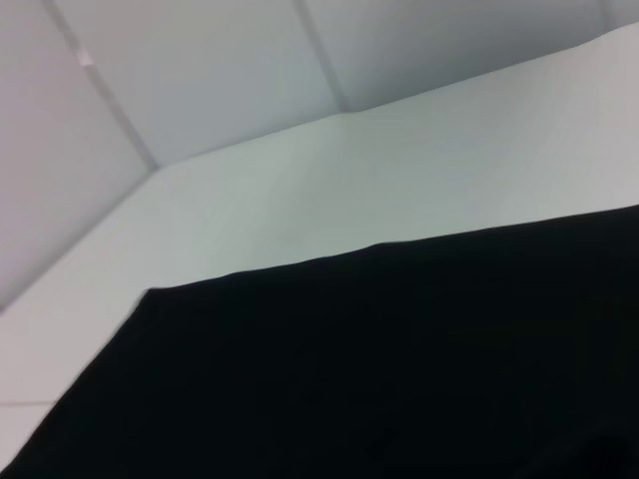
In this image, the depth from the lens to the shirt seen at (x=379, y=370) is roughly 40.3 centimeters.
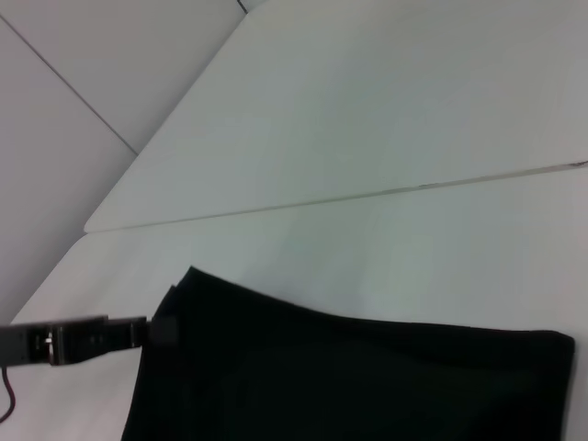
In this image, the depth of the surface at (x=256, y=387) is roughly 37.9 centimeters.
